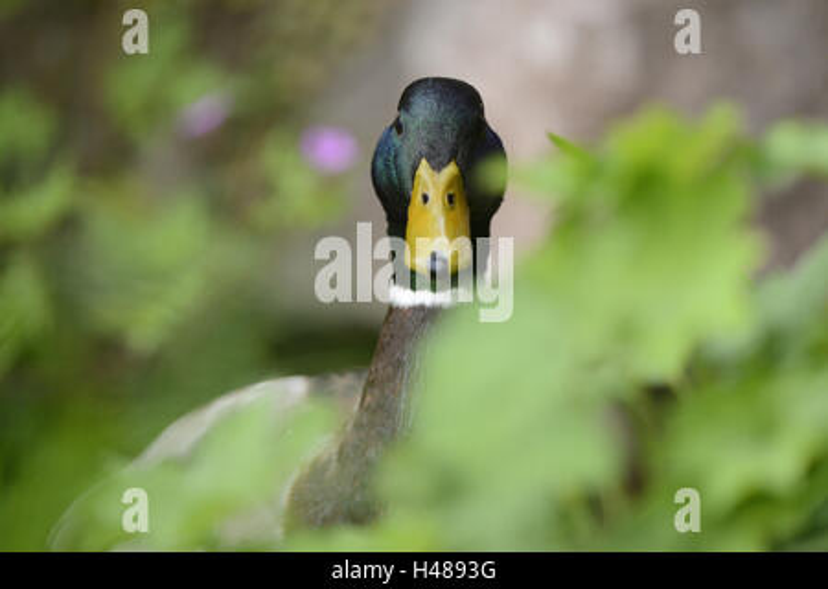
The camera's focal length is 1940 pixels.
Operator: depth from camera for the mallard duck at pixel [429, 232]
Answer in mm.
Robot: Estimated at 610 mm.
